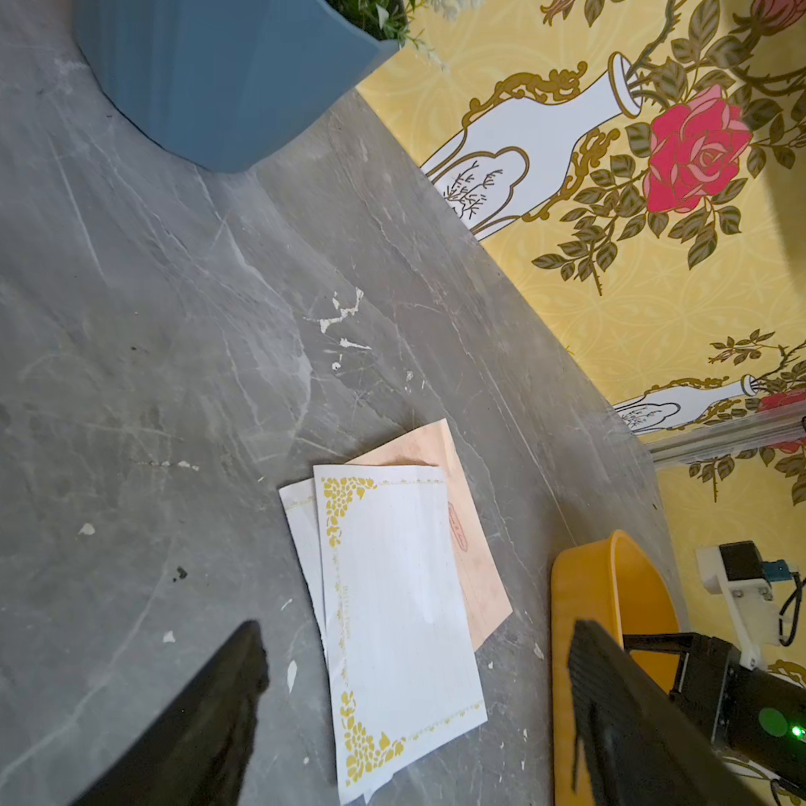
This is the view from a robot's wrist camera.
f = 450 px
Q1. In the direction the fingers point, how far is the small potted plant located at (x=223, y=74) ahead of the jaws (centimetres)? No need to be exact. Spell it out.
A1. seventeen centimetres

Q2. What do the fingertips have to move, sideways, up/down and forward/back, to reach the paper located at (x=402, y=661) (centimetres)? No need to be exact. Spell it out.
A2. left: one centimetre, then down: fourteen centimetres, then forward: nine centimetres

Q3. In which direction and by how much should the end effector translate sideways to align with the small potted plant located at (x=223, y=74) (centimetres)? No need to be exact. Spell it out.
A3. left: eight centimetres

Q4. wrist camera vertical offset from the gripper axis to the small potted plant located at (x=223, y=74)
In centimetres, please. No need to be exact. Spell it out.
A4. up: eleven centimetres

